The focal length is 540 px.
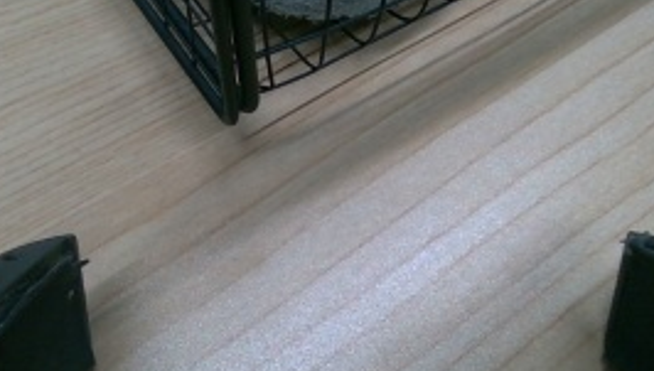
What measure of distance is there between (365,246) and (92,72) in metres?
0.077

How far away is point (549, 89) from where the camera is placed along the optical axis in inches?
5.09

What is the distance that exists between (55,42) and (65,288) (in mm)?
80

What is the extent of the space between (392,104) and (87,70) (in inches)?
2.86

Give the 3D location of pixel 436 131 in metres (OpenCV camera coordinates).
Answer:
(0.024, -0.012, 0.122)

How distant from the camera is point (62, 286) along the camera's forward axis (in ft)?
0.242

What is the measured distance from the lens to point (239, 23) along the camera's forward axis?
0.291 ft

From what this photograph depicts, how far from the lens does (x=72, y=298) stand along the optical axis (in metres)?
0.077

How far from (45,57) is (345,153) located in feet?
0.253

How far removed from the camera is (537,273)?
105mm

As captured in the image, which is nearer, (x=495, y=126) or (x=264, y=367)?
(x=264, y=367)

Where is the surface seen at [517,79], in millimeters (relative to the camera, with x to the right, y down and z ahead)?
(44, -25, 130)

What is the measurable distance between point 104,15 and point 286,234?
0.253 ft

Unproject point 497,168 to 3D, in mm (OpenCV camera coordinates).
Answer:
(36, -3, 117)

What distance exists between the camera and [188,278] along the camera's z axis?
0.101m

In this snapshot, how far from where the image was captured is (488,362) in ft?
0.315

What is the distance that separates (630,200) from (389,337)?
2.35 inches

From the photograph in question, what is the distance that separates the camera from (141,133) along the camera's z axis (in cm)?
11.8

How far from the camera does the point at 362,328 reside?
9.8 cm

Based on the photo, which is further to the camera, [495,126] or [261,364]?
[495,126]

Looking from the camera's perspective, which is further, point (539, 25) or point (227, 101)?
point (539, 25)
